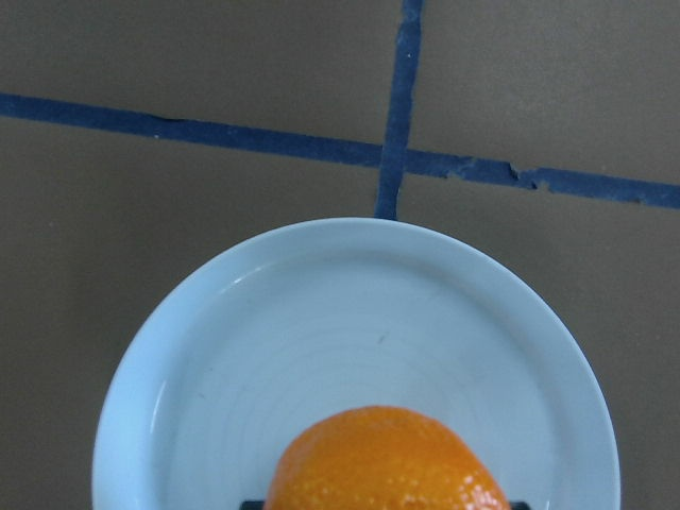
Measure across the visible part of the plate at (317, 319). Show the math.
Physical size ≈ 17.3 cm
Opposite edges: (121, 364), (588, 364)
Size in the image = 588 - 121 = 467 px
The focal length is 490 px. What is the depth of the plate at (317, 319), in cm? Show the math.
Depth = focal length × physical size / size in the image = 490 × 17.3 / 467 = 18.2 cm
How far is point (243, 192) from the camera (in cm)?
20.5
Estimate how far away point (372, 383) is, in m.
0.192
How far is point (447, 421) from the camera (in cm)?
19.1
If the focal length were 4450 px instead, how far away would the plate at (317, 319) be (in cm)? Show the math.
Depth = focal length × physical size / size in the image = 4450 × 17.3 / 467 = 164.9 cm
